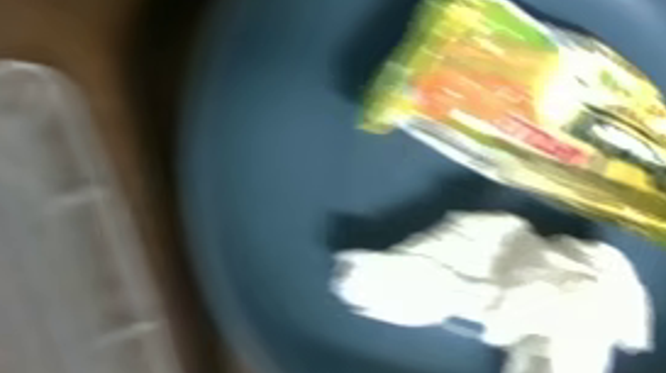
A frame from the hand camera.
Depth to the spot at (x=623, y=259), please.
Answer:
24.8 cm.
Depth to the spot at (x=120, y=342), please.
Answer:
26.0 cm.
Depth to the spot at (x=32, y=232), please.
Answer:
26.2 cm.
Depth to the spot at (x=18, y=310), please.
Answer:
26.0 cm.
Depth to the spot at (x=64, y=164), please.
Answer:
26.4 cm.
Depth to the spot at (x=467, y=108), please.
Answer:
25.1 cm.
